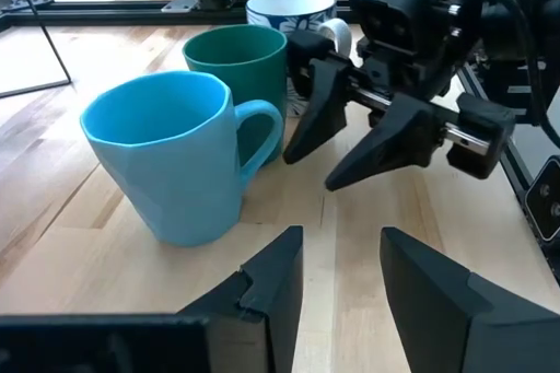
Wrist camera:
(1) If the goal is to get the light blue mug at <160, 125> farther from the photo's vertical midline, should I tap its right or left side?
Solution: right
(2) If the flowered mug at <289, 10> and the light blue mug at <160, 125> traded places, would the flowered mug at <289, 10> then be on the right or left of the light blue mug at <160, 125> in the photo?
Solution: left
